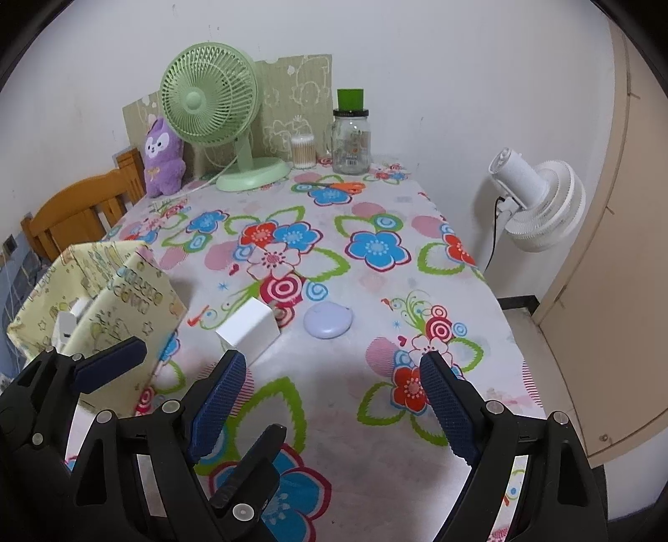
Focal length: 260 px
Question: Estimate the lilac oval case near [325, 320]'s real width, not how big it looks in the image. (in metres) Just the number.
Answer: 0.045

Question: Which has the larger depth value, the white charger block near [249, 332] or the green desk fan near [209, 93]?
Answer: green desk fan

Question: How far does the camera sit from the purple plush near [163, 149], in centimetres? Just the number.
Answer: 46.0

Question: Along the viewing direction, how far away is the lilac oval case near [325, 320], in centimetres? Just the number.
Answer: 23.2

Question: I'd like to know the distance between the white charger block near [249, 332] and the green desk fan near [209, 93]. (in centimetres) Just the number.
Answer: 39.7

